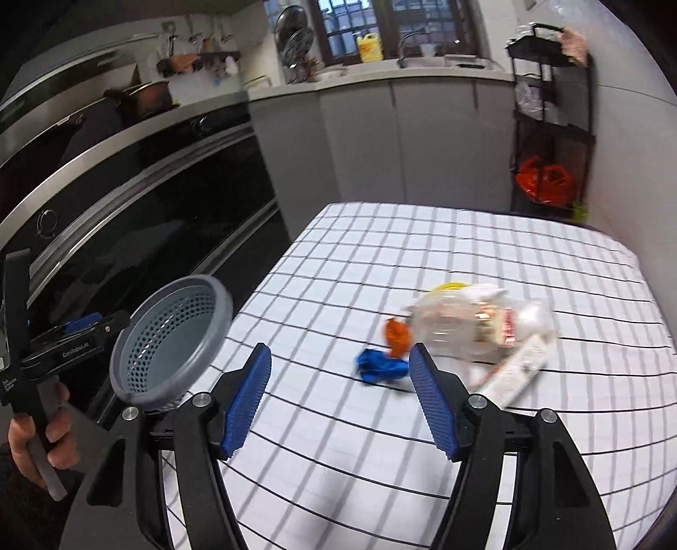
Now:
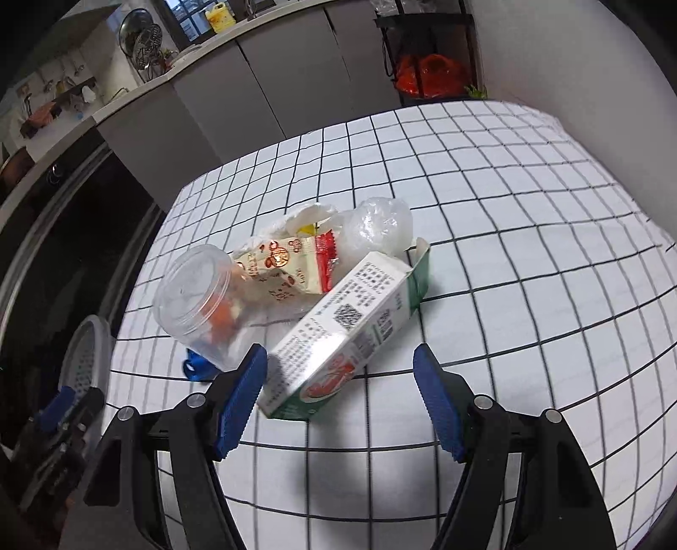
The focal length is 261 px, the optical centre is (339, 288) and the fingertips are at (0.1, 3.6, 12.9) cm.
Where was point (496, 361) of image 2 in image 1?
[566, 415]
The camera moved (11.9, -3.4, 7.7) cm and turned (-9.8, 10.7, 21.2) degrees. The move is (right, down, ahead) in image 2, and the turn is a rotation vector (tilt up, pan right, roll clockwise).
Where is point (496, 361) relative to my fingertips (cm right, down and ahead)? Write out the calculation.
Same point in image 1: (566, 415)
Lens distortion: too large to triangulate
Depth ≈ 13.4 cm
Right of the camera ≈ 9.6 cm
Down from the camera ≈ 4.4 cm
Offset = (right, down, depth) - fingertips = (9.6, 4.4, 13.4) - (0.1, 3.6, 12.9) = (9.5, 0.8, 0.5) cm
Would closing now pinch that exact spot? no
